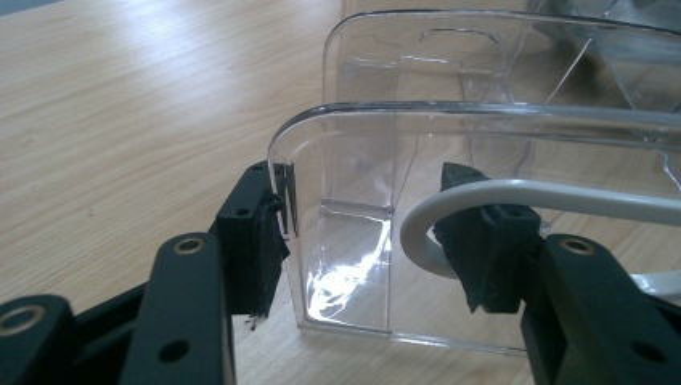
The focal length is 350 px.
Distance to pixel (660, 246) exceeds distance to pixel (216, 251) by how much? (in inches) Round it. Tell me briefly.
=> About 5 inches.
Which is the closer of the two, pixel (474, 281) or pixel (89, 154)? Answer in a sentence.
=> It's pixel (474, 281).
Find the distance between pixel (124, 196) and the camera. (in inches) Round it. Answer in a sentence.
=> Pixel (124, 196) sits about 9 inches away.
